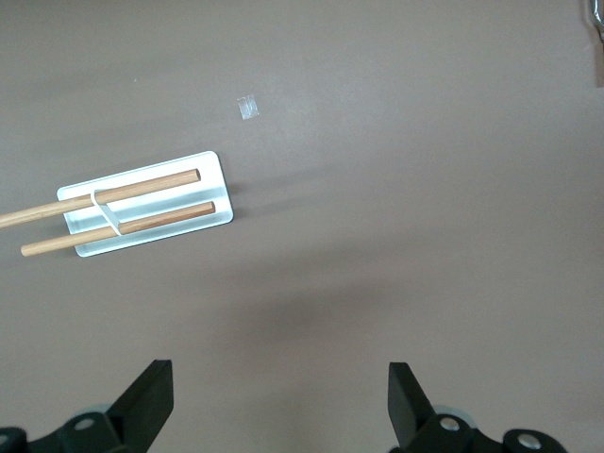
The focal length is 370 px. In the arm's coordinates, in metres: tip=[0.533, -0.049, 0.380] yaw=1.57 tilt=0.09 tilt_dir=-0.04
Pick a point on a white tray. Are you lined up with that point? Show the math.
White tray: pixel (210, 189)
Going straight down, the gripper lands at: (298, 225)
Gap right in the image ≈ -0.126 m
Gap up in the image ≈ 0.058 m
Image right, in the arm's axes = (cos(yaw), sin(yaw)) = (cos(1.57), sin(1.57)) = (0.001, 1.000)
Image up, in the arm's axes = (-sin(yaw), cos(yaw)) = (-1.000, 0.001)
Move = gap right · image right + gap up · image up = -0.126 · (0.001, 1.000) + 0.058 · (-1.000, 0.001) = (-0.058, -0.126) m
Target = tip + move = (0.533, -0.049) + (-0.058, -0.126) = (0.475, -0.175) m
Distance to move = √((-0.058)² + (-0.126)²) = 0.139 m
Lined up (within 0.02 m)? 0.139 ≥ 0.02, so no
